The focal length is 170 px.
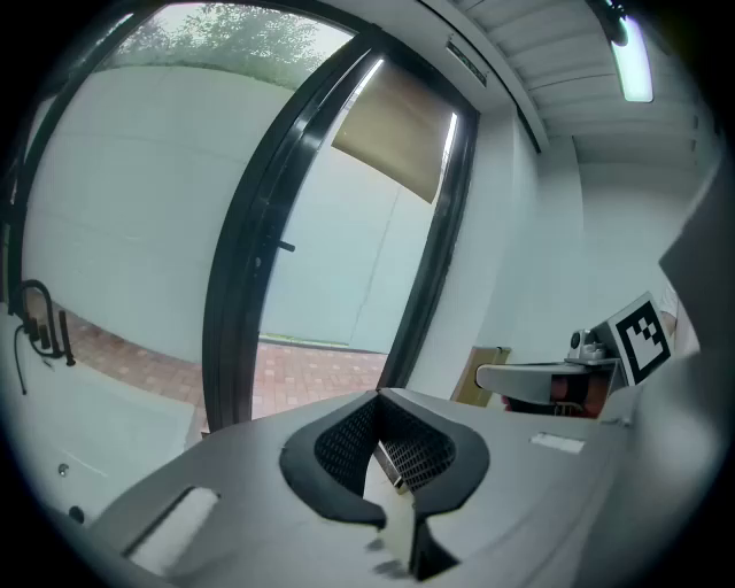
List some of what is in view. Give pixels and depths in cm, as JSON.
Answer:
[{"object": "handle", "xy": [284, 244], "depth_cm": 57.0}]

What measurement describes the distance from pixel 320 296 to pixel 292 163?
0.522m

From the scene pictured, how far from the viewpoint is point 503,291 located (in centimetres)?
75.5

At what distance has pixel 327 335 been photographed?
733 mm

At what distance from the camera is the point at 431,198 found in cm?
82.6

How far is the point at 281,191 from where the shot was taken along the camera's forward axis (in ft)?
1.695

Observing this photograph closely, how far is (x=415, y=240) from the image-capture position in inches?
32.90

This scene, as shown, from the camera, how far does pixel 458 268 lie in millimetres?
849

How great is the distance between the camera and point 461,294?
2.681 feet

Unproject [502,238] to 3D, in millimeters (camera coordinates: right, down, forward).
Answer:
(655, -278, 711)

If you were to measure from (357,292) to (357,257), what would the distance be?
149mm

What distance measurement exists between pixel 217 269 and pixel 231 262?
5.0 centimetres

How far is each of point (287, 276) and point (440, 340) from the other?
77.3 centimetres

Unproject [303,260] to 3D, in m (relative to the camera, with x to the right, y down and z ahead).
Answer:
(-0.252, -0.131, 0.629)

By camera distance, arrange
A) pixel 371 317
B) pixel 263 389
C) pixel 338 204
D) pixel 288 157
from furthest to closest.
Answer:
pixel 263 389 → pixel 371 317 → pixel 338 204 → pixel 288 157

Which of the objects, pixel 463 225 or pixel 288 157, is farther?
pixel 463 225

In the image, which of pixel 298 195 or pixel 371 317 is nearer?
pixel 298 195

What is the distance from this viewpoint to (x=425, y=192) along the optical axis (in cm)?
80.6
